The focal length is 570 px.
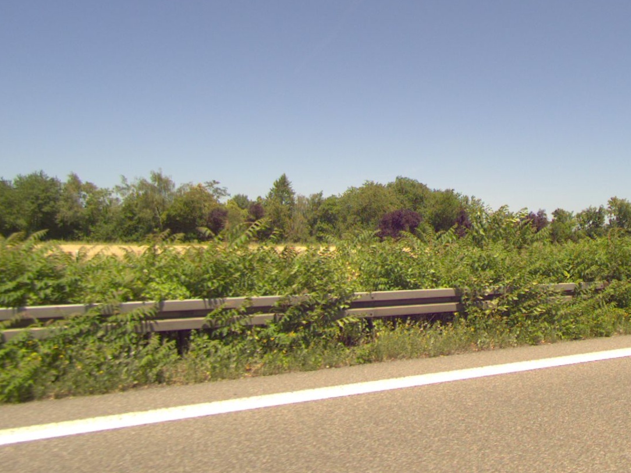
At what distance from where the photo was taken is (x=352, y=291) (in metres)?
6.87

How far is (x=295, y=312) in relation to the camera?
21.6 ft

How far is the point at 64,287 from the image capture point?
6030 millimetres

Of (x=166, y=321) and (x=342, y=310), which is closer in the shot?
(x=166, y=321)

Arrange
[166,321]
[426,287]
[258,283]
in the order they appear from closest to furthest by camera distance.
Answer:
[166,321] → [258,283] → [426,287]

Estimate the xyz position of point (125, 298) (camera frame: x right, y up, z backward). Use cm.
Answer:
(-180, -58, -590)

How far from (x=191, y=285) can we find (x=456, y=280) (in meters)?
3.27

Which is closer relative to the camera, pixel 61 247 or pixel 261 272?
pixel 61 247

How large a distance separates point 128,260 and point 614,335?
6404 millimetres

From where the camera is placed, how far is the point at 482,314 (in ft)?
24.1

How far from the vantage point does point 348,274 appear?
7.14m

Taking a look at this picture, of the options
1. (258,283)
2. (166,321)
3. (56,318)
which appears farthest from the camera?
(258,283)

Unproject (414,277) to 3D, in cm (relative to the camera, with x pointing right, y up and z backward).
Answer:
(127, -51, -726)

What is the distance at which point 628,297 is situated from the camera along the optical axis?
825 cm

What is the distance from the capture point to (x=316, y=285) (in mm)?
6710

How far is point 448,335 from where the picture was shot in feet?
22.8

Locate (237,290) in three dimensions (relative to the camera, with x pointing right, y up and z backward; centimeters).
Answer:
(-82, -56, -645)

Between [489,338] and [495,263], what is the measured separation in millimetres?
1196

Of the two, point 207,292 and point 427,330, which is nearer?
point 207,292

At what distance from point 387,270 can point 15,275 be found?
3.95 m

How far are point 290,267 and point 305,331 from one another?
73cm

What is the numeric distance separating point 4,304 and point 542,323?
619 cm

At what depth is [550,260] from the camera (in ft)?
26.9
